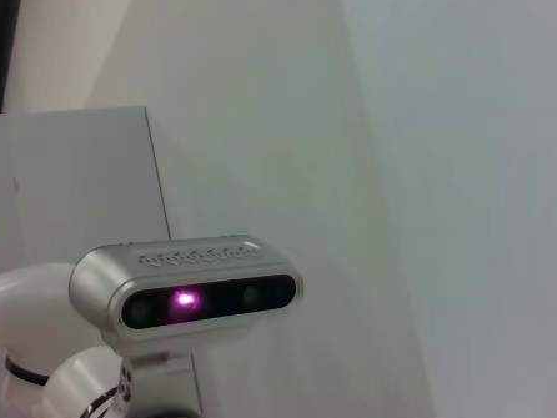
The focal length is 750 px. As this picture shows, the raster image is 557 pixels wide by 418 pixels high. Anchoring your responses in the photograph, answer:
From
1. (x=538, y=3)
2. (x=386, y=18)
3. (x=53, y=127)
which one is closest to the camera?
(x=538, y=3)

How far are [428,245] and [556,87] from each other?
0.261m

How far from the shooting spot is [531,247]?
67.7 centimetres

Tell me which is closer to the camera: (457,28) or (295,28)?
(457,28)

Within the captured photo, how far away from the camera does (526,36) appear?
2.143 ft

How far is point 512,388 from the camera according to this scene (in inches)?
28.54

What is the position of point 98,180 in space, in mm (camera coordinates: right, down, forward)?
(-453, -73, 1955)

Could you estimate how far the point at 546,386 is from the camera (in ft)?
2.230

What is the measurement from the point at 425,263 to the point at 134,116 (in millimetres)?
1238

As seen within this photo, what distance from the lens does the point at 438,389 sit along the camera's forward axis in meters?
0.847

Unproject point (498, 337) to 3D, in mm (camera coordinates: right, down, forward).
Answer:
(217, 127, 735)

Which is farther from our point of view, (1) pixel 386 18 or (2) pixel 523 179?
(1) pixel 386 18

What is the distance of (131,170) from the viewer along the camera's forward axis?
6.329 feet

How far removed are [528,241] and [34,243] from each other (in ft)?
5.193

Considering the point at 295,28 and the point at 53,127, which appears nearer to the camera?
the point at 295,28

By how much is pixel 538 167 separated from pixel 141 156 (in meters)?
1.393

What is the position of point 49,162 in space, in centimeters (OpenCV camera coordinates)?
(-58.4, -11.9, 199.7)

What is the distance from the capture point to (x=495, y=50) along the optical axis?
27.25 inches

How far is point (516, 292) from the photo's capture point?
70.3 cm

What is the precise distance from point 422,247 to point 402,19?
25.7 cm

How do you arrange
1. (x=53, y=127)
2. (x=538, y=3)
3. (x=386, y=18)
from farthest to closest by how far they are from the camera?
(x=53, y=127), (x=386, y=18), (x=538, y=3)

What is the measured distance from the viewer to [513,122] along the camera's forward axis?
67.9 centimetres

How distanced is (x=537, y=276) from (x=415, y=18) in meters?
0.312
